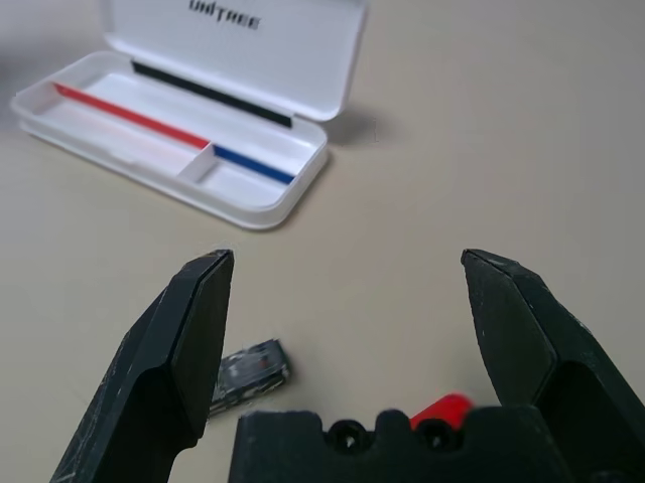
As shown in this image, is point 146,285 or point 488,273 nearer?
point 488,273

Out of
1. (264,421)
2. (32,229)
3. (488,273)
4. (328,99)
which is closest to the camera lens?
(264,421)

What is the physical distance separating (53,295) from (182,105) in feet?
0.545

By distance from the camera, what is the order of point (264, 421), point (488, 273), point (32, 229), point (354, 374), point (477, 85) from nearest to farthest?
1. point (264, 421)
2. point (488, 273)
3. point (354, 374)
4. point (32, 229)
5. point (477, 85)

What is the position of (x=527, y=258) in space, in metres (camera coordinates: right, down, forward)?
(0.120, 0.010, 0.222)

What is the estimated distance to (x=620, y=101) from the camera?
1.109 feet

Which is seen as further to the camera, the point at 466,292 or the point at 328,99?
the point at 328,99

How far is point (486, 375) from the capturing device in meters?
0.178

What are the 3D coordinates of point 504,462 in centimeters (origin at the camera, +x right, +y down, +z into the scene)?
(2.6, 3.1, 5.5)

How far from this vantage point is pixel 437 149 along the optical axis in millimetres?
278

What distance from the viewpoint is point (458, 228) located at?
232 mm

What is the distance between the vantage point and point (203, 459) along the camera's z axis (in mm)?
151

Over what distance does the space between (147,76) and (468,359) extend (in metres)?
0.295

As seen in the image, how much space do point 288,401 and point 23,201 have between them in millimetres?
187

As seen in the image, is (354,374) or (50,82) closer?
(354,374)

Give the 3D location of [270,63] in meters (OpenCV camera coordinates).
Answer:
(-0.031, -0.121, 0.269)

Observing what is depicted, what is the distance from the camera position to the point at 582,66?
37.3 centimetres

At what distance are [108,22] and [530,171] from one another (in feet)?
1.076

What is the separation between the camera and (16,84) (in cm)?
29.3

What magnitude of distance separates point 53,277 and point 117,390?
157 mm

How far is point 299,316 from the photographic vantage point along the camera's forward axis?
0.191 m

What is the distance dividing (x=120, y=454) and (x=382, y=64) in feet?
1.159

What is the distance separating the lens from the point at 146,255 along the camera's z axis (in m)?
0.206
